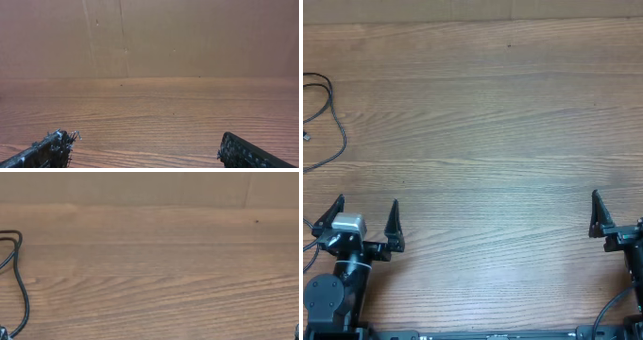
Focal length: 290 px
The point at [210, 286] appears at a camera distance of 401 millimeters.
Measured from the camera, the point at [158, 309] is 357 millimeters away.
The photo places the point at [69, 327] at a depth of 324 millimeters.
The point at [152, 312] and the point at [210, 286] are 98 millimeters apart.
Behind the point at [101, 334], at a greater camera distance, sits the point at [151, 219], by 242 millimeters.
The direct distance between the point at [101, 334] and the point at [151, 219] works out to 292 millimeters.
